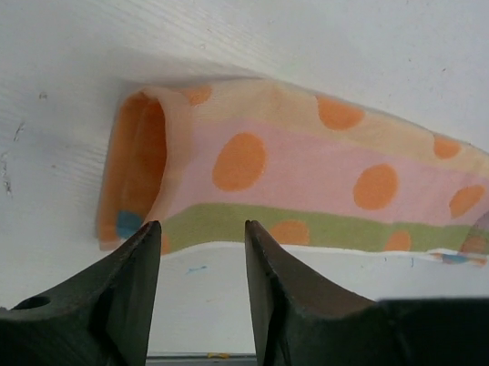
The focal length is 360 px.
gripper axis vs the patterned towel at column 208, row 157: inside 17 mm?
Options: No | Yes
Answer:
No
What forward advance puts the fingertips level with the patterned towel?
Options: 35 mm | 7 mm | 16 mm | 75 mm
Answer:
75 mm
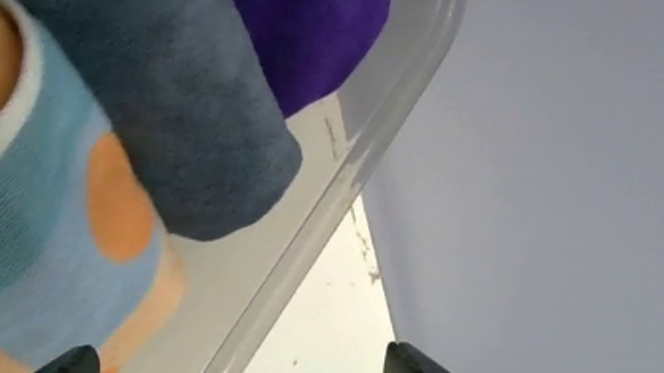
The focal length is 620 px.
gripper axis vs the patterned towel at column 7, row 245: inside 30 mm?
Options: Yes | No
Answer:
No
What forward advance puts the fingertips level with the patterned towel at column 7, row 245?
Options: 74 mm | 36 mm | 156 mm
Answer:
36 mm
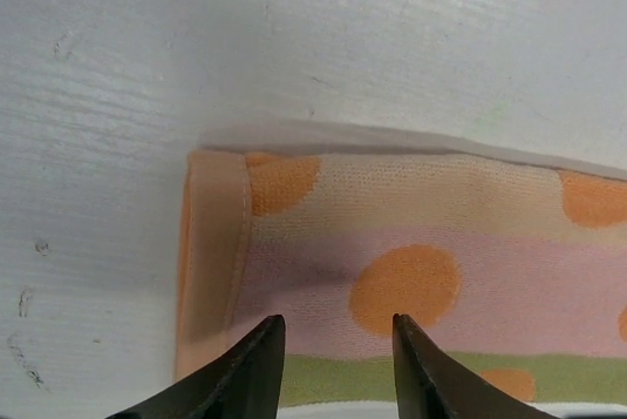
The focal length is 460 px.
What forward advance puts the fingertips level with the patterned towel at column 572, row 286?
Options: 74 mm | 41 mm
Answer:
41 mm
